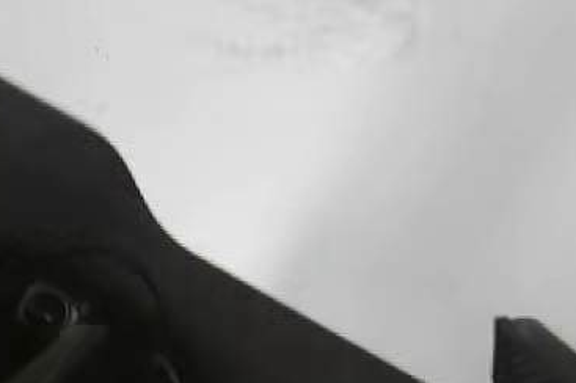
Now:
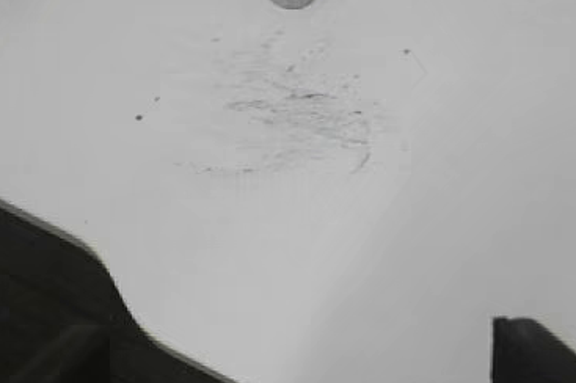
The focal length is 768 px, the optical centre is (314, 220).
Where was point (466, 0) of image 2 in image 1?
out of view
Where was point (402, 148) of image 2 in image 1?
[453, 26]
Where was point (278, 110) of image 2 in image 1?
out of view
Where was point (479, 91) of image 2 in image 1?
out of view
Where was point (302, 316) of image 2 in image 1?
[330, 221]
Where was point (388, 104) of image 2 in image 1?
out of view
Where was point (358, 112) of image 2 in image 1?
out of view
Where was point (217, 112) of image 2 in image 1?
out of view
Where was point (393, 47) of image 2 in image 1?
out of view
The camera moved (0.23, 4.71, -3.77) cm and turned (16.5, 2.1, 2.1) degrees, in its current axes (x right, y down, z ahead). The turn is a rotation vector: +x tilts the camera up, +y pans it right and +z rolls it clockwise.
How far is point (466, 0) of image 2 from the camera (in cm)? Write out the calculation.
In image 1: out of view, so can't triangulate
Depth ≈ 40.6 cm
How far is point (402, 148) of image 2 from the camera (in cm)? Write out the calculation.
In image 1: (453, 26)
Lens distortion: small
With the camera's turn undone = (453, 26) rotated by (-16.5, -2.1, -2.1) degrees = (417, 247)
Shift in y = 247 - 148 = 99 px
Pixels from centre = 247 - 220 = 27 px
Depth = (focal length · move down - pixels from centre · move ahead) / shift = (768 · 4.71 - 27 · (-3.77)) / 99 = (3617.28 - (-101.79)) / 99 = 3719.07 / 99 = 37.6 cm
